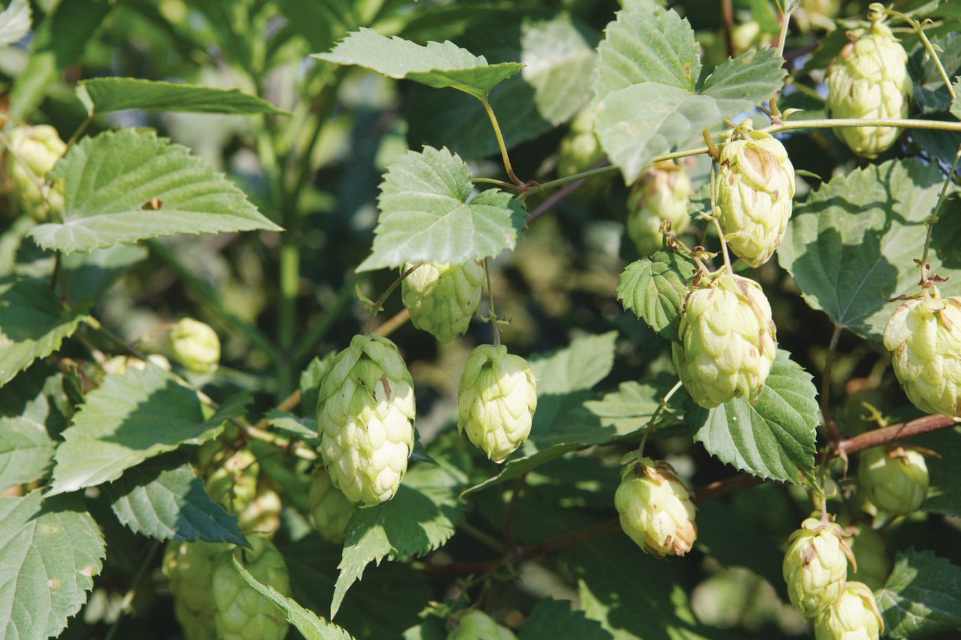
Query: Guess how far the green leaf at pixel (132, 188) is from the lens. A rough figure will do.
Result: 30 cm
Query: Guess how far the spot at pixel (894, 239) is from the lens. A rough figure will do.
Result: 28 cm
Query: Guess how far the spot at pixel (640, 131) is from the lens. A rough figure will do.
Result: 21 cm
Query: Guess how far the spot at pixel (638, 75) is from the lens. A rough figure will do.
Result: 23 cm
Query: Guess how far the large hop cone at pixel (367, 420) is from the lens. A rough figure will do.
Result: 24 cm
Query: Guess how far the spot at pixel (716, 541) is from the lens. A rough figure will do.
Result: 33 cm
